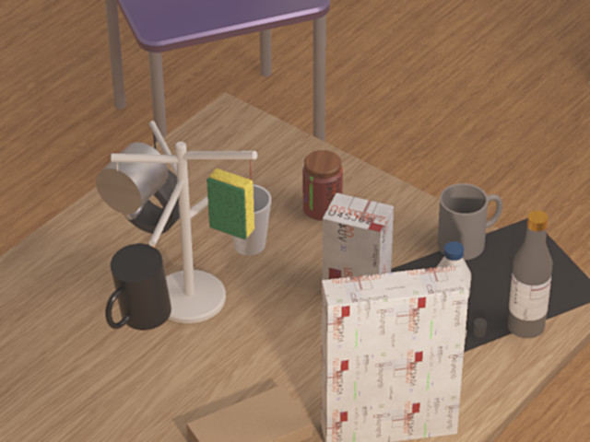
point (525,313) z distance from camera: 2.89 m
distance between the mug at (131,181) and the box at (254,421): 0.41 m
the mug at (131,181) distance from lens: 2.80 m
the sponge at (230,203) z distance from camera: 2.77 m
